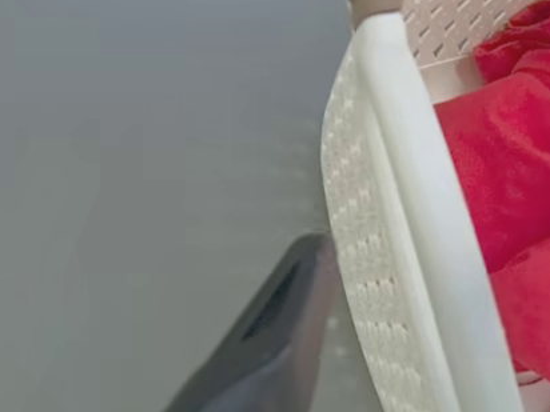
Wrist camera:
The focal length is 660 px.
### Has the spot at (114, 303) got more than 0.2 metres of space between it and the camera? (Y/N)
Y.

